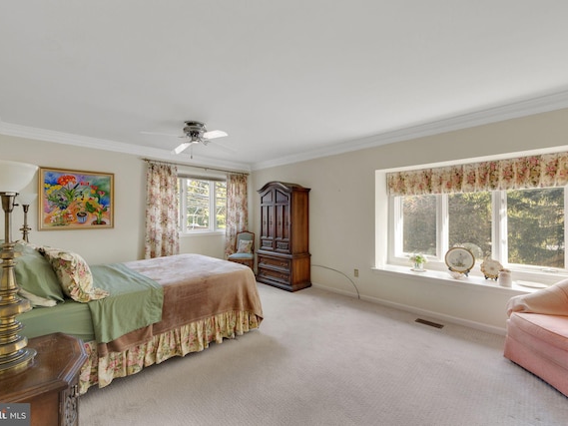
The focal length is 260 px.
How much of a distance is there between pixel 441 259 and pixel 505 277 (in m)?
0.77

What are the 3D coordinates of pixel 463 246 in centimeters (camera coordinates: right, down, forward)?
(229, 43, 334)

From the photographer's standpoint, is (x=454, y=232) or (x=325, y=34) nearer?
(x=325, y=34)

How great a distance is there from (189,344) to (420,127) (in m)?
3.61

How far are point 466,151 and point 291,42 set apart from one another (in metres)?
2.51

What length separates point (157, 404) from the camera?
1.77 m

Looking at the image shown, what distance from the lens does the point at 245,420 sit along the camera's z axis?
1649 millimetres

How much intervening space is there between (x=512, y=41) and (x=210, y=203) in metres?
4.72

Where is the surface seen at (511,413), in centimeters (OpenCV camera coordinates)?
(148, 131, 171)

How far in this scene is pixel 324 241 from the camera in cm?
451

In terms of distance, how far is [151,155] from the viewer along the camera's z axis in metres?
4.29

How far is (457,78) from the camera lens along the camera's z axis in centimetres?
216

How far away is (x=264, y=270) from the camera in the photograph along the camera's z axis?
4.96 m

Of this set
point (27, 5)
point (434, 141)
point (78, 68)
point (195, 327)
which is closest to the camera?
point (27, 5)

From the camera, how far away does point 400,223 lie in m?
4.02

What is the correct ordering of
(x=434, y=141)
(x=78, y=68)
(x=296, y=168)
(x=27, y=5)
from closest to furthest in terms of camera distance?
(x=27, y=5), (x=78, y=68), (x=434, y=141), (x=296, y=168)

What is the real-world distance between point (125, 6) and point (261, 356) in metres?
2.71

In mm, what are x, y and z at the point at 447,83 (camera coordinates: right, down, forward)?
(1400, -1111, 2241)

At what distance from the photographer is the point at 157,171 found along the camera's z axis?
4.30 m

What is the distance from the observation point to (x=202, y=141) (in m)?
3.27

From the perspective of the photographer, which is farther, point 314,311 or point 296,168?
point 296,168

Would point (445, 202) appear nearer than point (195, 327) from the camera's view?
No

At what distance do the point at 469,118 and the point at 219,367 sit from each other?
3.65m
